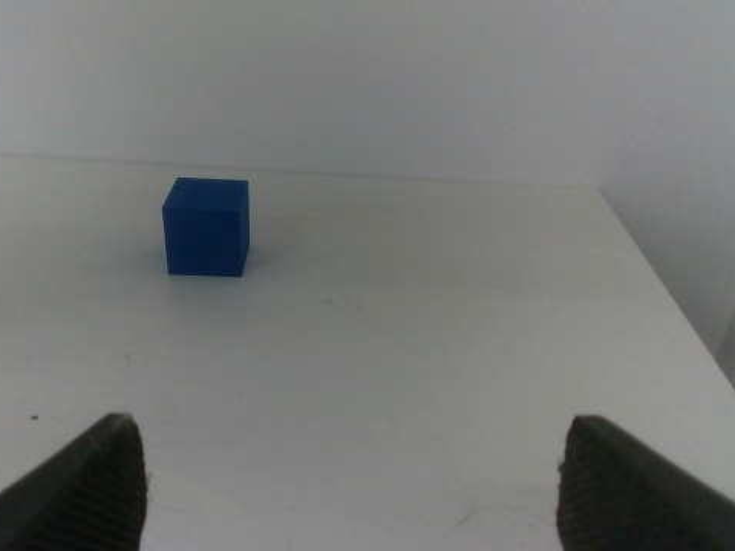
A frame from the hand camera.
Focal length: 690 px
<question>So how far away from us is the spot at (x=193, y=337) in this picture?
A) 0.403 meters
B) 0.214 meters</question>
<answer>A</answer>
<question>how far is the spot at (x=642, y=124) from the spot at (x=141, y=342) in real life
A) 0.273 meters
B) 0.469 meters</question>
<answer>B</answer>
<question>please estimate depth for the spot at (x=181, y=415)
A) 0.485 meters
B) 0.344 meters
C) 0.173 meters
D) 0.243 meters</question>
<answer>B</answer>
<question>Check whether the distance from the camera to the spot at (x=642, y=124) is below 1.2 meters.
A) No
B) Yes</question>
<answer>B</answer>
